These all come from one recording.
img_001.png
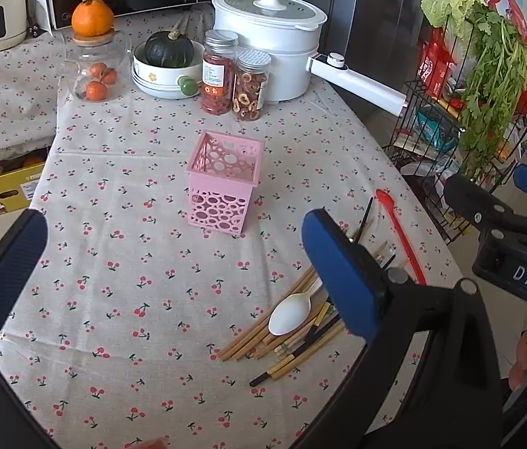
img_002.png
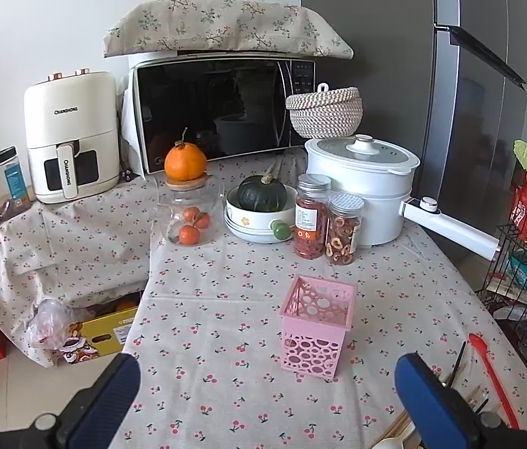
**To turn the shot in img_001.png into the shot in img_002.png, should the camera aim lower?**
no

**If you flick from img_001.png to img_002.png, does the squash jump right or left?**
right

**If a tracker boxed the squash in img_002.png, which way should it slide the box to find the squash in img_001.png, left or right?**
left

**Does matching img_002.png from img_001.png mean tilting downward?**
no

